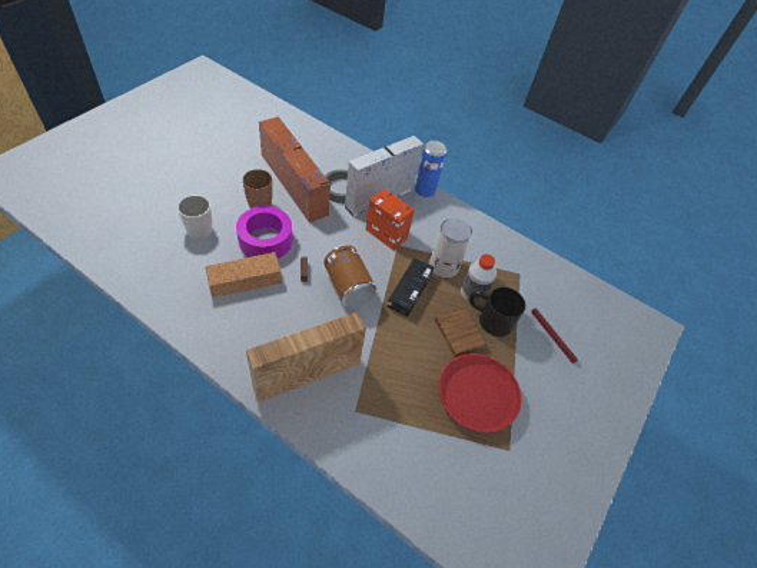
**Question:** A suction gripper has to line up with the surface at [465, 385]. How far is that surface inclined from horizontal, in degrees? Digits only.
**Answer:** 0

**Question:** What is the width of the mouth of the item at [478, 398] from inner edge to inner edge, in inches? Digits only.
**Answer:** 6

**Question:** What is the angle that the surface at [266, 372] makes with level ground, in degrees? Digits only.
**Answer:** 89

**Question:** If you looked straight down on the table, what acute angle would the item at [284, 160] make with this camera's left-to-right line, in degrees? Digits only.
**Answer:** 58

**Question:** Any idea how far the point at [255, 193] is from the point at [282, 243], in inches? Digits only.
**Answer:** 5

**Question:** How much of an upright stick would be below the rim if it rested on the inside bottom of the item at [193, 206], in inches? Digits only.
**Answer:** 3

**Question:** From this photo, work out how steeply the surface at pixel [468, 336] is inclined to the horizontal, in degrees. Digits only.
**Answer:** 0

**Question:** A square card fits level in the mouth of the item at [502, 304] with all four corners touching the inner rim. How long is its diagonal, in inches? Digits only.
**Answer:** 3

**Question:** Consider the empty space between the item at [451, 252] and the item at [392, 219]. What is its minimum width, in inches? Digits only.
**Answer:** 3

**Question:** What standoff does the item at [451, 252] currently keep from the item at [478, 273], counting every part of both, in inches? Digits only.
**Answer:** 1

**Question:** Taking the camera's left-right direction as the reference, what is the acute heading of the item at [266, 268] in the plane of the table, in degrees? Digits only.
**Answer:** 20

